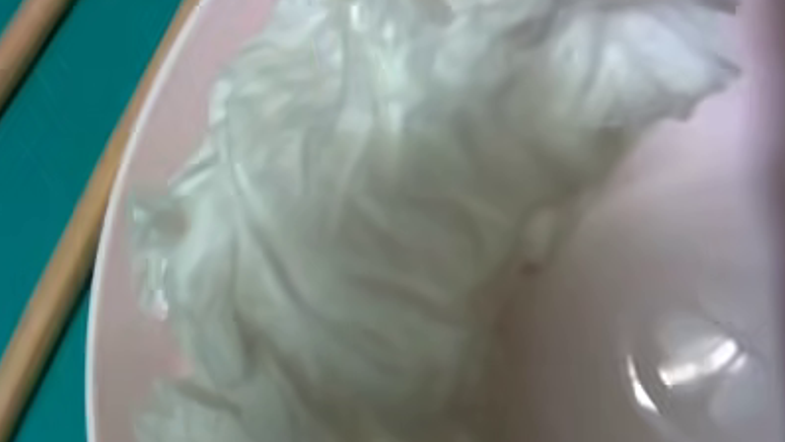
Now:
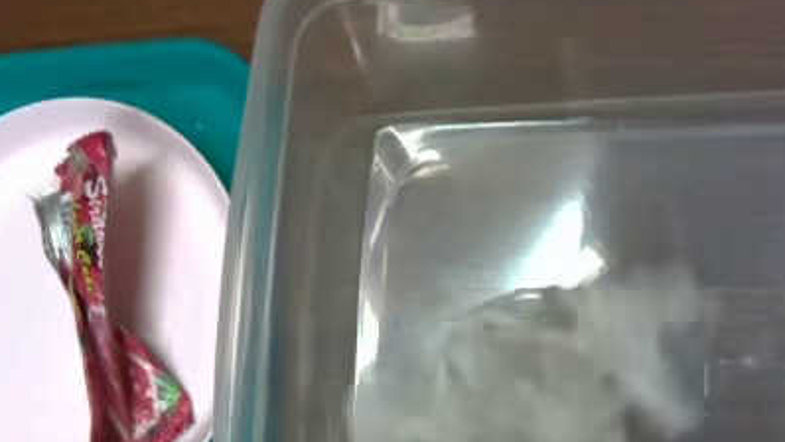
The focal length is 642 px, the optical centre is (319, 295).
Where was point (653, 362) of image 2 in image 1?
out of view
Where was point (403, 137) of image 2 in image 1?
out of view
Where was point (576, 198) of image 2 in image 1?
out of view
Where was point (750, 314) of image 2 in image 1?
out of view
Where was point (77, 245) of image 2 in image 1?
out of view
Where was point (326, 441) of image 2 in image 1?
out of view
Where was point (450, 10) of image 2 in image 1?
out of view
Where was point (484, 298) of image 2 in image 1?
out of view
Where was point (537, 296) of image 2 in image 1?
out of view
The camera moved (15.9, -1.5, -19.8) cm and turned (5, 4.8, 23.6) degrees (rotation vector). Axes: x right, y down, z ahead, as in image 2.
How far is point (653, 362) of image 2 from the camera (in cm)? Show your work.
Match in image 1: out of view, so can't triangulate
Depth ~ 23.1 cm
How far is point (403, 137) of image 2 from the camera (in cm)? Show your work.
Match in image 1: out of view, so can't triangulate
Depth ~ 26.0 cm
